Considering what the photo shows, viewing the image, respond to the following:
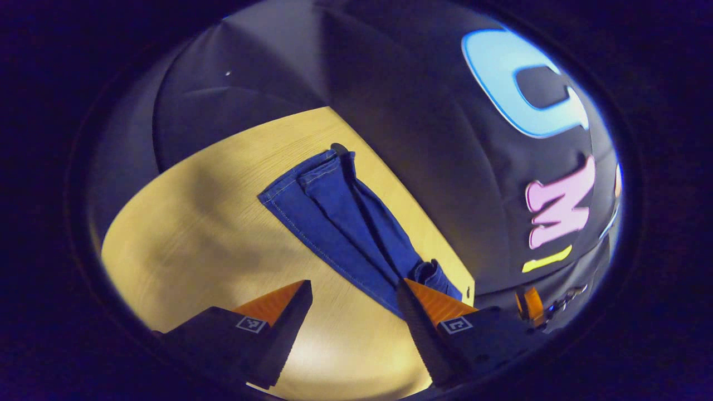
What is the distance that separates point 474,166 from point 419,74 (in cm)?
26.1

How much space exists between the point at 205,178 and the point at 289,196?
13.8 cm

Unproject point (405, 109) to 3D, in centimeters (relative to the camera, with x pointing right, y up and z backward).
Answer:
(10.8, 23.6, -33.2)

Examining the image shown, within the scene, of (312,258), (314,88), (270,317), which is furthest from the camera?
(314,88)

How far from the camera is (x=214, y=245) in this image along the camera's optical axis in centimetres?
16.4

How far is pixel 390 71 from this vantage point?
0.850 feet

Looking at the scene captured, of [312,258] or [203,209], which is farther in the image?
[312,258]

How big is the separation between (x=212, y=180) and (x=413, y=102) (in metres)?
0.40

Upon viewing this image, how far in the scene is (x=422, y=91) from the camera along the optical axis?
0.27m

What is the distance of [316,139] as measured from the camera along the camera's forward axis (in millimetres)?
361

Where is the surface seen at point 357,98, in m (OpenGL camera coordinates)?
(0.004, 0.297, -0.368)

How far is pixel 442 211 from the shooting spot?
52.3 cm

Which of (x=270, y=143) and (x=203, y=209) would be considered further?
(x=270, y=143)

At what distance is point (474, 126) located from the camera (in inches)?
10.50

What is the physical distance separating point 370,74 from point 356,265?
448 mm

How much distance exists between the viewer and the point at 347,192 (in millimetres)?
342

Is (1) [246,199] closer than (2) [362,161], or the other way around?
(1) [246,199]

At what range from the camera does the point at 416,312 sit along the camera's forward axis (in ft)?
0.30

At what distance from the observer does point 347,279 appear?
11.08 inches

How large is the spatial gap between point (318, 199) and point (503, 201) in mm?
458

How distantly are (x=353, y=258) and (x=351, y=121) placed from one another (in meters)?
0.40

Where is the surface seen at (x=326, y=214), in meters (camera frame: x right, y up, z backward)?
(-0.050, -0.019, -0.296)

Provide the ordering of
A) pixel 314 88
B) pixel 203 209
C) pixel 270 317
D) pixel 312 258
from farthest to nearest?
pixel 314 88, pixel 312 258, pixel 203 209, pixel 270 317
